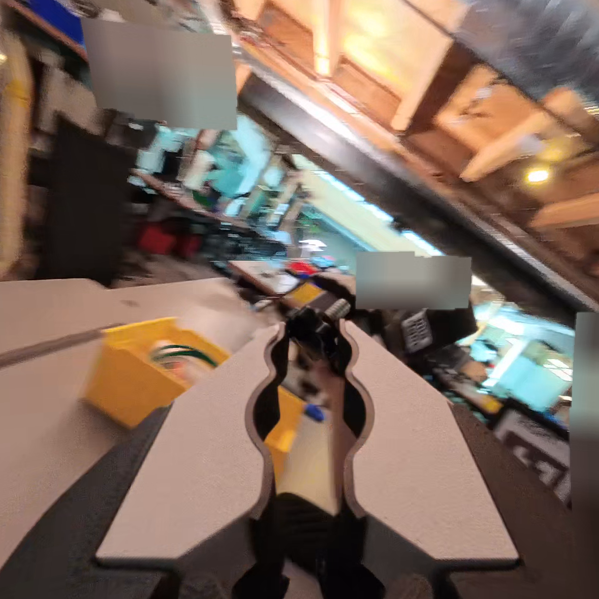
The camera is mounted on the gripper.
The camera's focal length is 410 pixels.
> How much distance separates the camera from the yellow bin at (134, 377) in centimeters? Round it. Answer in a sentence.
The image puts the yellow bin at (134, 377) at a depth of 52 cm.
> the point at (479, 563) further from lens than the point at (317, 525)
Write 1 for yes and 0 for no.
0
> In this photo, does the point at (386, 374) lie less than 7.1 cm from the point the shot was taken from? Write 1 for yes and 0 for no.
0
> Depth reading at the point at (491, 573) in centimeters? Round it. Answer in a sentence.
The camera sees the point at (491, 573) at a depth of 5 cm.
> Okay, the point at (38, 495) versus the point at (61, 533): which one's closer to the camera? Answer in a sentence.
When the point at (38, 495) and the point at (61, 533) are compared by distance to the camera, the closer is the point at (61, 533).
> In this picture, how far from the camera is the point at (52, 245) in centimeters? Round it. Answer in a sentence.
The distance between the lens and the point at (52, 245) is 102 cm.
> Estimate the true distance between the point at (61, 533) and the yellow bin at (134, 377). Use centimeters. Round it. Answer in a sentence.
The point at (61, 533) and the yellow bin at (134, 377) are 49 cm apart.
